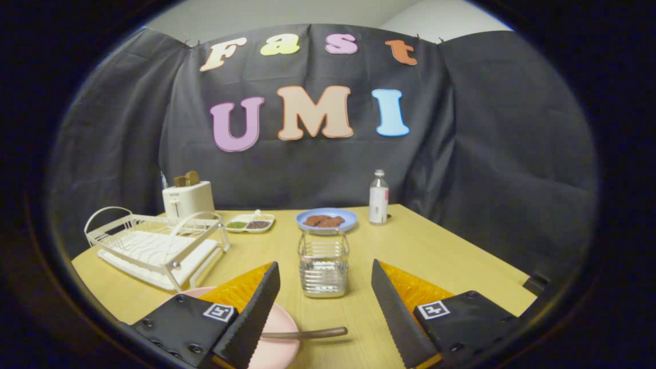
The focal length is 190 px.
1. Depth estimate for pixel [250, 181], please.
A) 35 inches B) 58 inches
A)
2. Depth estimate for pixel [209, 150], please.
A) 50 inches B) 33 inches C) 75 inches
B)
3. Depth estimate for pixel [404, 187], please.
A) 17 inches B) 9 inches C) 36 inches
C)
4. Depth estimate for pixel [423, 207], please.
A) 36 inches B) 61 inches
A)
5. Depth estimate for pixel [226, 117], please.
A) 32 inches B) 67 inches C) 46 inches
A)
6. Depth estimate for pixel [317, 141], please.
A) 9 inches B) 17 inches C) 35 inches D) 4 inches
C)
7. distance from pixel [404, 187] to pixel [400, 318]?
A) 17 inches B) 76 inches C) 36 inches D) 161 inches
C)
